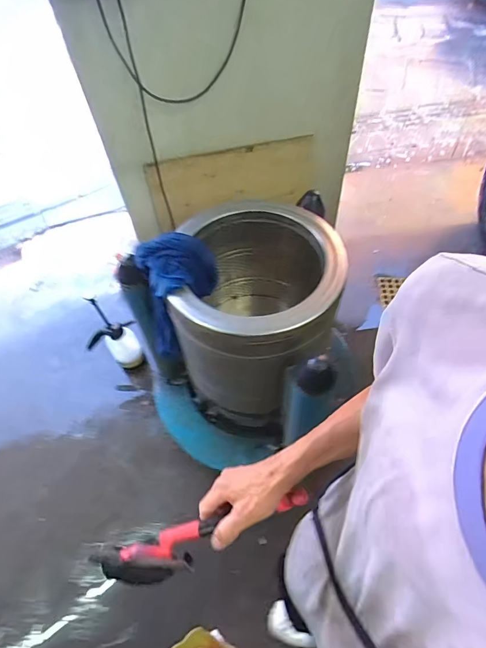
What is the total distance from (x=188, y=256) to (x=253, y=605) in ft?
3.859

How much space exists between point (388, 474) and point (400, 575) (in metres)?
0.079

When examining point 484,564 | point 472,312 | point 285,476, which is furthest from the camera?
point 285,476

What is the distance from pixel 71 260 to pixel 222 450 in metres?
1.435

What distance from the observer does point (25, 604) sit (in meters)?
1.210

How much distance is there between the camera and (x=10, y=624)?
1179mm

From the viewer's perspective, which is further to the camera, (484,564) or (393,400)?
(393,400)

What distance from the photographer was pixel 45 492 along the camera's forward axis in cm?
137.4

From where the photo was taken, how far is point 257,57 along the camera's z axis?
1.234 metres

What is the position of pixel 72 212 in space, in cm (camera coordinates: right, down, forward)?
(-109.9, -71.6, 241.6)

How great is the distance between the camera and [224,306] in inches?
56.87

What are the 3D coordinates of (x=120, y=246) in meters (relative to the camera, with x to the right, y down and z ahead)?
(-0.695, -0.440, 2.120)

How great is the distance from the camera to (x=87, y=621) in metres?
1.172

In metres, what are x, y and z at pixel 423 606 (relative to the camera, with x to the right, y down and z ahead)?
(0.130, 0.203, 0.268)

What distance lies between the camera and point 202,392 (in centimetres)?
124.3

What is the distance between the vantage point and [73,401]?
1.703 meters

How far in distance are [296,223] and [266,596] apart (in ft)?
4.073

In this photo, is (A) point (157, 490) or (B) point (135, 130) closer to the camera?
(B) point (135, 130)

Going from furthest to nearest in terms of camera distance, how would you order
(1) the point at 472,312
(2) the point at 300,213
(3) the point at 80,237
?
1. (3) the point at 80,237
2. (2) the point at 300,213
3. (1) the point at 472,312

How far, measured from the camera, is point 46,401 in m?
1.653

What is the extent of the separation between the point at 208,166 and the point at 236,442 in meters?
0.954

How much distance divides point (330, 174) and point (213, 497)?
127.8cm

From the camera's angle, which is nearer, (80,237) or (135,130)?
(135,130)
